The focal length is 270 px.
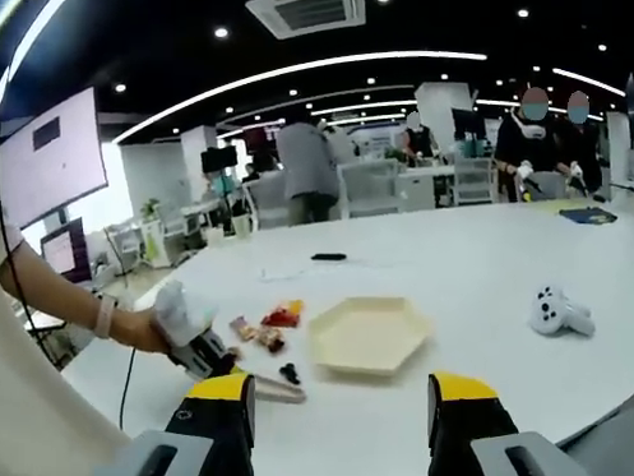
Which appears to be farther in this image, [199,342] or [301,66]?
[301,66]

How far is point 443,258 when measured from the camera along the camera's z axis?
0.690 m

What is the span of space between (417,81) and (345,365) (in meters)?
5.973

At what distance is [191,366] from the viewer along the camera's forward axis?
311mm

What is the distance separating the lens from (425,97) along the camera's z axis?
15.844 feet

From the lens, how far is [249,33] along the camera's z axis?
8.407 ft

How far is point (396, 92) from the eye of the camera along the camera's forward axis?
493.6 centimetres

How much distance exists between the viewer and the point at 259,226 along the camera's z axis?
251.5 cm

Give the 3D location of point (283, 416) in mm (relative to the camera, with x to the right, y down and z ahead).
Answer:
(-51, 242, 310)

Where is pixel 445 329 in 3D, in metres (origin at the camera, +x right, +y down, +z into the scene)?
(0.224, 0.161, 0.416)

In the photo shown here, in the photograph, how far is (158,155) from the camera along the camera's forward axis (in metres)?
5.277

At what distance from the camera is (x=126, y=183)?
14.792 feet

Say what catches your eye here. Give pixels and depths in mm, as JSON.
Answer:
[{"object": "tray", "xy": [369, 334], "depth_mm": 445}, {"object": "dark food", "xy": [290, 374], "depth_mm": 383}, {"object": "black phone", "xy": [329, 257], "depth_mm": 826}]

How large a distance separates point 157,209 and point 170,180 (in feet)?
8.480

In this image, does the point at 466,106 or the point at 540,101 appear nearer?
the point at 540,101

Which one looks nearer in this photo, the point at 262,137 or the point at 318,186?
the point at 318,186

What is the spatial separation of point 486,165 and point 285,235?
2603 millimetres

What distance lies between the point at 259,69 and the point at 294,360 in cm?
439.6
